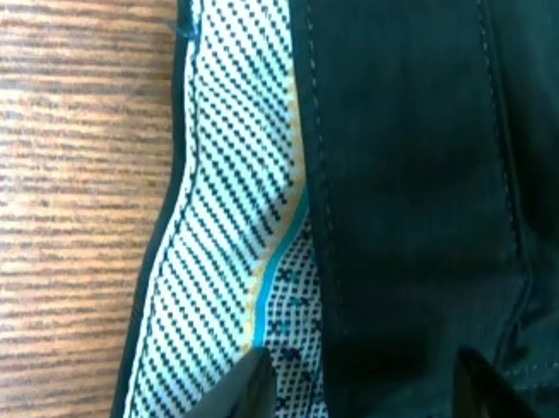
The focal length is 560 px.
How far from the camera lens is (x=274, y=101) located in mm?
95

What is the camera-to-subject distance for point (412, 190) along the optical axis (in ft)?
0.353

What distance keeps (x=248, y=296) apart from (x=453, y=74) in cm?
5.9

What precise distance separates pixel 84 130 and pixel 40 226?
0.016 m

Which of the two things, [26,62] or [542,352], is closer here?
[26,62]

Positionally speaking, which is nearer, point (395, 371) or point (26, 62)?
point (26, 62)

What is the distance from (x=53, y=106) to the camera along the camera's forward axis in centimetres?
9.0

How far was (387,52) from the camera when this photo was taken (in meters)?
0.102

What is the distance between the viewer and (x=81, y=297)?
97 mm

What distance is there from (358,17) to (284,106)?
22mm

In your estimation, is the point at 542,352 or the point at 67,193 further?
the point at 542,352

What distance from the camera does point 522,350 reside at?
0.122 m

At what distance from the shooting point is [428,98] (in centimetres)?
10.6

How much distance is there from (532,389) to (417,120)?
0.072m

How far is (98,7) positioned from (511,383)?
0.114 m

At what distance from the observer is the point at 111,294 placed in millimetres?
98

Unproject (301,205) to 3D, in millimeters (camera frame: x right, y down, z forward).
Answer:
(4, -1, 99)

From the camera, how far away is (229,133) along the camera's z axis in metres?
0.093

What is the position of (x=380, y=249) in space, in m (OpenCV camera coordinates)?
(0.020, 0.008, 0.106)

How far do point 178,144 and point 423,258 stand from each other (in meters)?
0.052

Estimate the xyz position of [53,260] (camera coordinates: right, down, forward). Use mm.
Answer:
(-35, 8, 94)
